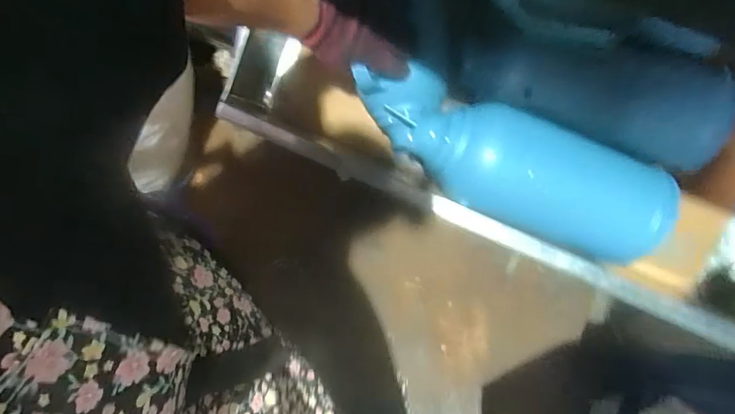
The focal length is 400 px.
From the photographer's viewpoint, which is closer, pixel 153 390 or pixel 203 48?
pixel 153 390

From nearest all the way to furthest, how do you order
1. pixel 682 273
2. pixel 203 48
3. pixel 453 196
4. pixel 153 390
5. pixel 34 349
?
pixel 34 349
pixel 153 390
pixel 453 196
pixel 682 273
pixel 203 48

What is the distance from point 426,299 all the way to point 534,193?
35.1 centimetres

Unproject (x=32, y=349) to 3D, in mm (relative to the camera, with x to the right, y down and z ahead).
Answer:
(-122, 52, 143)

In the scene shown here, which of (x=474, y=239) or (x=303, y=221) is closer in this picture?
(x=474, y=239)

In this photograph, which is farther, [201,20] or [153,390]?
[201,20]

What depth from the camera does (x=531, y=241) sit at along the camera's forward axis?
0.562 metres

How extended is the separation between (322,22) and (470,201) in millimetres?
301

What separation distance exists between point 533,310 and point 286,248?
1.898ft

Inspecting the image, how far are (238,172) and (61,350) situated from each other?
33.41 inches

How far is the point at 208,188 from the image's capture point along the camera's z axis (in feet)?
3.135

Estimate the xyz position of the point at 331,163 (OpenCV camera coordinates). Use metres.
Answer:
(-0.055, -0.067, 0.614)

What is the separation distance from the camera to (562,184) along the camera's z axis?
0.530m

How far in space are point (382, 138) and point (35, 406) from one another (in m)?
0.622

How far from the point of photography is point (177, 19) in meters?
0.282

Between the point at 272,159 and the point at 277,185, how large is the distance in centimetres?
6.5

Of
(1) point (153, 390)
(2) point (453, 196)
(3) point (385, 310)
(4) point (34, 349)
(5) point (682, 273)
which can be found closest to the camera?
(4) point (34, 349)

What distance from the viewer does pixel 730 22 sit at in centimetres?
26.0

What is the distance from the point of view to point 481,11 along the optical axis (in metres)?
0.603

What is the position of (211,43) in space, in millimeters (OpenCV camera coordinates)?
(-358, -373, 920)

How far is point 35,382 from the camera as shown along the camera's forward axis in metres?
0.144

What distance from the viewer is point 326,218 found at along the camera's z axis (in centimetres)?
101.0

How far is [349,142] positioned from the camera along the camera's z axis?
740 mm
